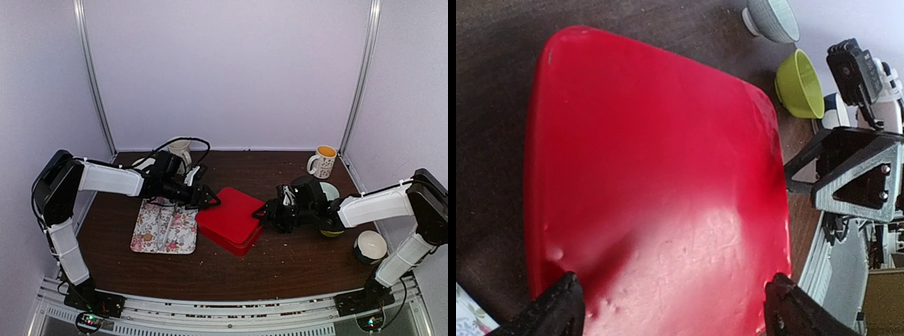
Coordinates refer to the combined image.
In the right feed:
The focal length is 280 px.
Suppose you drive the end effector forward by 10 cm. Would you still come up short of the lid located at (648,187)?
No
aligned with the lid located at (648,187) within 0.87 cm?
No
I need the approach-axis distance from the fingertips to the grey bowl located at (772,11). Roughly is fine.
About 31 cm
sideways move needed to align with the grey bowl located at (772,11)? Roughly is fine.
Right by 13 cm
